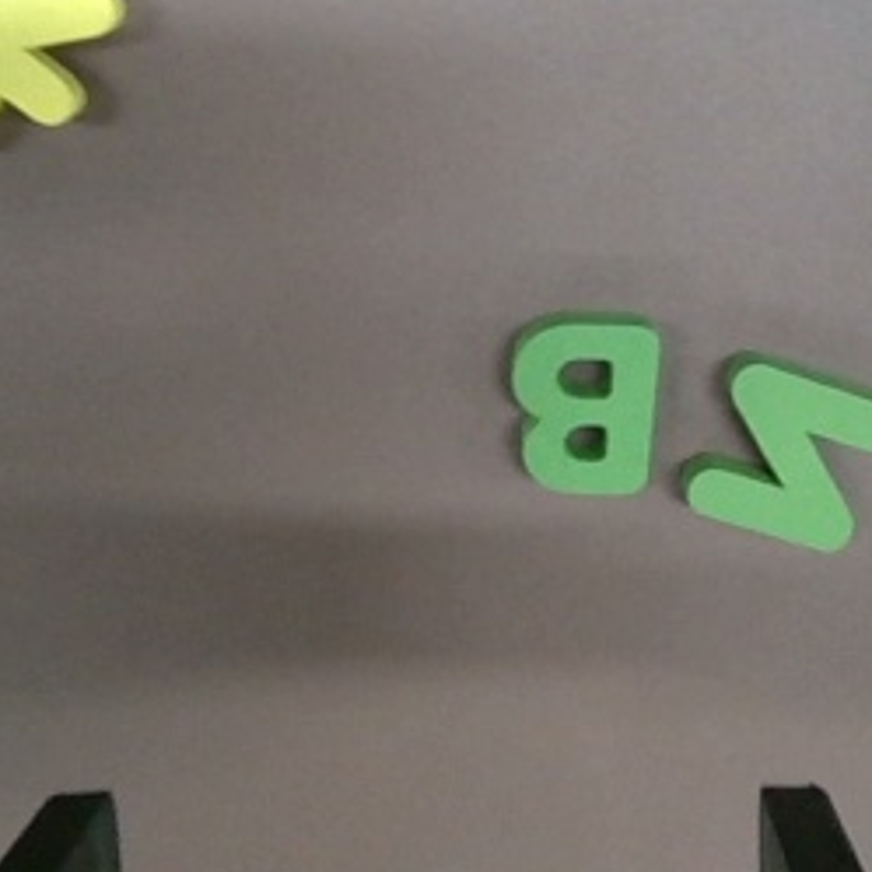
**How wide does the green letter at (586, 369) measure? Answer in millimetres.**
roughly 23 mm

